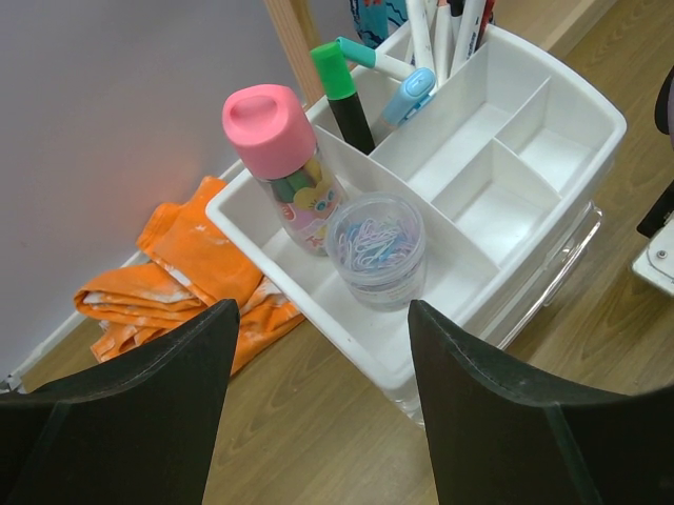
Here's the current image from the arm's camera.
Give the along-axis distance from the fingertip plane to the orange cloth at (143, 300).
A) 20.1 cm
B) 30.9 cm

A

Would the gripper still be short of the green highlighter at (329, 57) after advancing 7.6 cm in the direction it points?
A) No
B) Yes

B

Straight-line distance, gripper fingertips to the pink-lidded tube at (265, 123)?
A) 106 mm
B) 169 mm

A

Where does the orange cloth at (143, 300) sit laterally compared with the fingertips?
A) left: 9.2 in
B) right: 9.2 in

A

